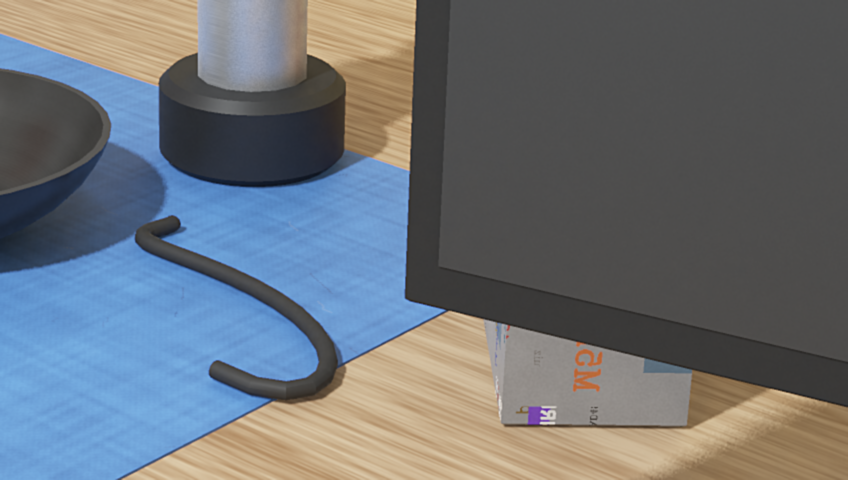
Prompt: I'd like to know which is nearer the camera: pixel (172, 21) or pixel (578, 163).
Response: Should be pixel (578, 163).

Prompt: How far off is pixel (578, 163) from pixel (606, 145)?
Response: They're about 9 mm apart.

Prompt: Find the real distance, not the image one, between pixel (630, 305) and pixel (172, 21).
Response: I get 551 mm.

Prompt: Estimate the camera's range to pixel (630, 305).
Response: Pixel (630, 305) sits about 493 mm away.

Prompt: distance camera pixel (561, 193)
Response: I'd estimate 490 mm.

Prompt: What's the camera's distance to pixel (549, 140)?
Response: 487 mm or so.

Prompt: Estimate depth: pixel (742, 218).
Response: The camera is 472 mm from pixel (742, 218).

Prompt: For this image, determine the depth of pixel (606, 145).
Response: The camera is 481 mm from pixel (606, 145).

